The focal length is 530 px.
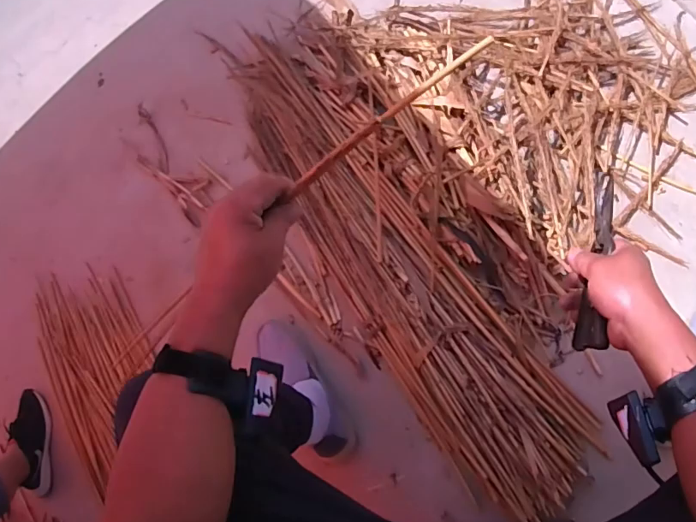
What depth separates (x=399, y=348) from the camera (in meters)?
0.85

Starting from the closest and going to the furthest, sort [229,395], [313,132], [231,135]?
[229,395]
[313,132]
[231,135]

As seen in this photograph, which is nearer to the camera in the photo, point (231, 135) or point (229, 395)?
point (229, 395)

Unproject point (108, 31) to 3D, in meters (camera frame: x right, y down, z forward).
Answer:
(-0.786, -0.696, 1.425)

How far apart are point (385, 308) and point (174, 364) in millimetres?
491

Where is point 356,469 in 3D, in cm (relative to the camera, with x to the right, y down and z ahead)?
(0.5, 35.4, 84.9)

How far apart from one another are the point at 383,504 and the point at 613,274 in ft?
1.93

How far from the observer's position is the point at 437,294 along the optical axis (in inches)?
33.18

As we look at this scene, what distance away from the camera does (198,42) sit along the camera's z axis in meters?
1.25

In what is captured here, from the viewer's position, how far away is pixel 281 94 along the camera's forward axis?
3.474 feet

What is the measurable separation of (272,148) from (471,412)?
0.65m

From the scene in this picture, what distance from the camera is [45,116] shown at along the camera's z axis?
1395mm

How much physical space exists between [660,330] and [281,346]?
2.119 feet

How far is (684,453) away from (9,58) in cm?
230.5

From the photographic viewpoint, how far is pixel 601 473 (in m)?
0.72

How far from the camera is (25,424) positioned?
1017mm

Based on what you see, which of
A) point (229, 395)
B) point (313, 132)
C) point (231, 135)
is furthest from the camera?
point (231, 135)

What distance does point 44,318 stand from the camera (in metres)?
1.14

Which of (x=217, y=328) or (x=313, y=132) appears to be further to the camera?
(x=313, y=132)

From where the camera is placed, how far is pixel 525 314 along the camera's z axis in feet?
2.74

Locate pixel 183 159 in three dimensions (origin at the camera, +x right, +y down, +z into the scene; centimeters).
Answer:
(-38.8, -22.8, 116.8)

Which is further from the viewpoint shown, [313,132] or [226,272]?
[313,132]

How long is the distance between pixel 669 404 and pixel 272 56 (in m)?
1.05
